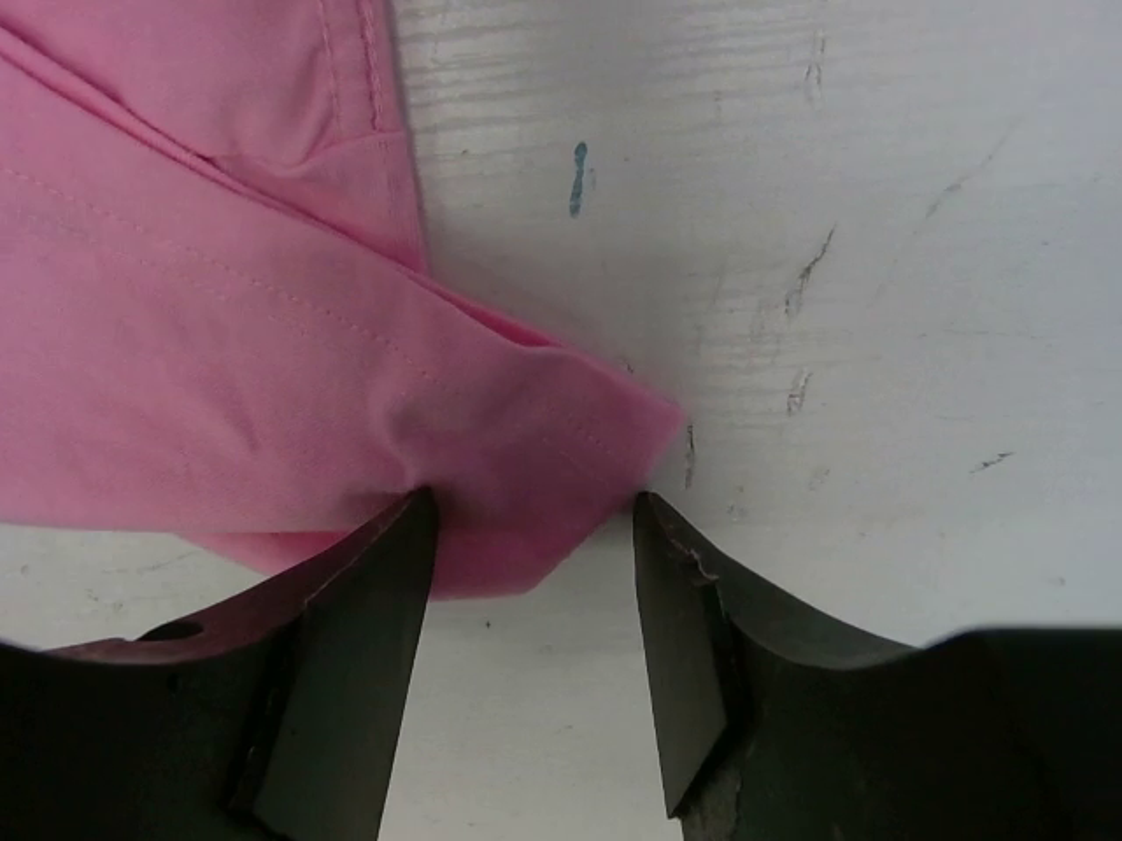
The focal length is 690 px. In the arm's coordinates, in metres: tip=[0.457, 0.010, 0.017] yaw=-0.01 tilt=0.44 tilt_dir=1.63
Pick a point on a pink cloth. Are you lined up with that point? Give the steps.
Pink cloth: at (239, 368)
Where the gripper would land: (532, 507)
Offset right in the image ≈ -0.057 m
Offset up in the image ≈ 0.032 m
Image right, in the arm's axes = (cos(yaw), sin(yaw)) = (cos(-0.01), sin(-0.01)) = (1.000, -0.010)
Image up, in the arm's axes = (-sin(yaw), cos(yaw)) = (0.010, 1.000)
Move = offset right * image right + offset up * image up = -0.057 * (1.000, -0.010) + 0.032 * (0.010, 1.000) = (-0.057, 0.033) m
New position = tip + move = (0.457, 0.010) + (-0.057, 0.033) = (0.400, 0.043) m
Distance to move = sqrt((-0.057)^2 + 0.033^2) = 0.066 m
Lined up (within 0.02 m)? 0.066 >= 0.02, so no
